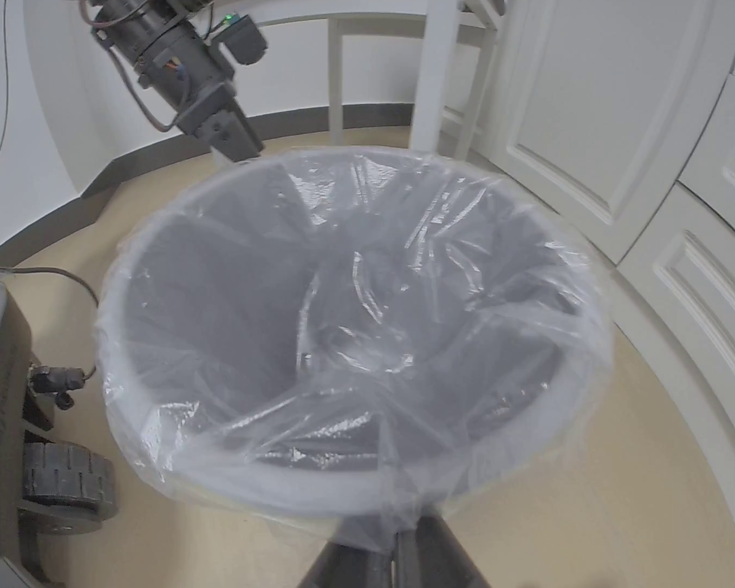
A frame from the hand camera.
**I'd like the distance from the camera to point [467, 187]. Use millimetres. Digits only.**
161

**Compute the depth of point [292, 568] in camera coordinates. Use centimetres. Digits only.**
18.1

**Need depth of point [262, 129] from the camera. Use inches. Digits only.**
37.6

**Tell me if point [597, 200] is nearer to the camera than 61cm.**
Yes

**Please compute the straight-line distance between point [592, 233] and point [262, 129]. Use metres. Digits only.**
1.068

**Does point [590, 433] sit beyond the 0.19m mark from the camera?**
Yes

